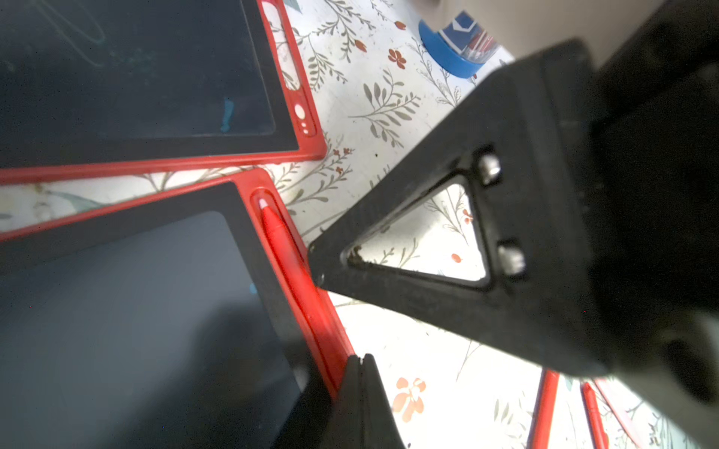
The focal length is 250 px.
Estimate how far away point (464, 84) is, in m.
0.22
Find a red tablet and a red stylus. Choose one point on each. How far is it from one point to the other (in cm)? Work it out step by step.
Red tablet: at (163, 345), depth ≈ 8.4 cm
Red stylus: at (278, 234), depth ≈ 10.7 cm
Difference in the image plane ≈ 4.6 cm
Depth difference = 10.7 - 8.4 = 2.3 cm
Total distance = sqrt(difference in the image plane^2 + depth difference^2) = sqrt(4.6^2 + 2.3^2) = 5.1 cm
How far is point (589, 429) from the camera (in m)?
0.16
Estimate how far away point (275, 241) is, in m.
0.11
